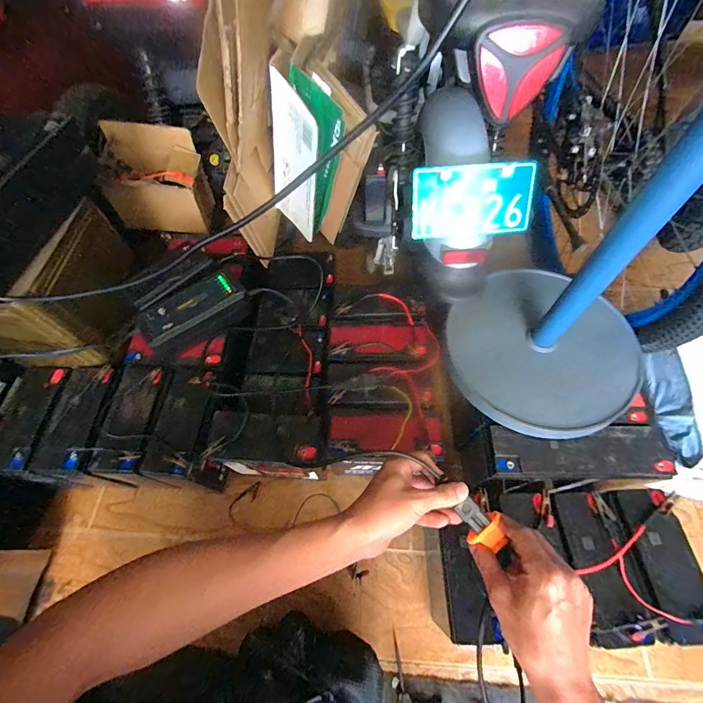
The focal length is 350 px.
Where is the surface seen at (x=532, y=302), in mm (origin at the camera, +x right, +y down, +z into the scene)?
(301, -82, 587)

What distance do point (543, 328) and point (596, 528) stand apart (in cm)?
27.6

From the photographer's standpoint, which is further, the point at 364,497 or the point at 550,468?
the point at 550,468

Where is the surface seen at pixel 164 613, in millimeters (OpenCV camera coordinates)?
(-153, 215, 290)

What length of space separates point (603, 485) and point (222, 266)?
0.731m

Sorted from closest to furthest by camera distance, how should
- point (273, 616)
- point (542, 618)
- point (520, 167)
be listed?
point (542, 618), point (520, 167), point (273, 616)

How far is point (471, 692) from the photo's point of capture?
52.1cm

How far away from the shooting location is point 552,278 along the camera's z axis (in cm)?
57.8

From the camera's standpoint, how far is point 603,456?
0.505m

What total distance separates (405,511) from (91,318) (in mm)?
561

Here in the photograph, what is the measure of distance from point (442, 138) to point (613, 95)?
0.310 m

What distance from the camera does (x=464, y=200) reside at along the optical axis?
18.94 inches

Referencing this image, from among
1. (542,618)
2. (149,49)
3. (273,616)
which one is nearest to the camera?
(542,618)

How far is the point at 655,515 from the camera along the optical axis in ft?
1.550

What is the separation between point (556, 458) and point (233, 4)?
70.4cm

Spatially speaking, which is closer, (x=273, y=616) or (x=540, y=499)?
(x=540, y=499)

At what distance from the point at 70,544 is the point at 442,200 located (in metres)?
0.840

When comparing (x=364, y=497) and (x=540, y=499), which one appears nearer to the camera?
(x=364, y=497)

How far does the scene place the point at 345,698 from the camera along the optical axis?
0.455 meters

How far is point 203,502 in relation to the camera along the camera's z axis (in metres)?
0.664

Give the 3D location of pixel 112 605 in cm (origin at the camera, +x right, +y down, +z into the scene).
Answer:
(-18.9, 20.1, 27.9)

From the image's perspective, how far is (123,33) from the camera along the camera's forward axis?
607mm

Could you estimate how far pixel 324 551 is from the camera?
33.9 cm
